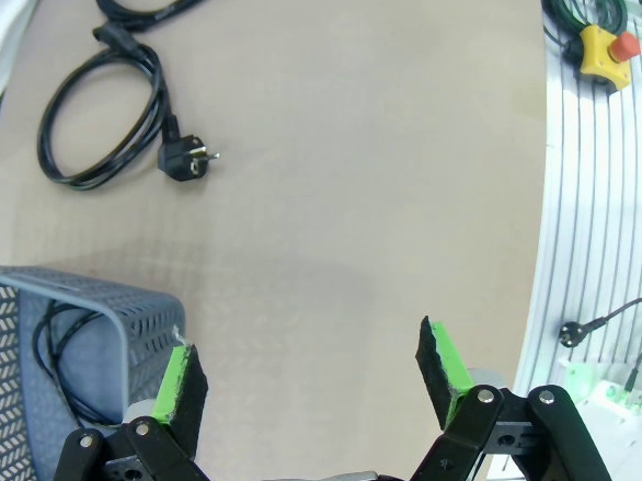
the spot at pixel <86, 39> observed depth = 34 centimeters
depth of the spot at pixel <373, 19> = 33 centimeters
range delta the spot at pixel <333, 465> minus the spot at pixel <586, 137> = -14 centimeters
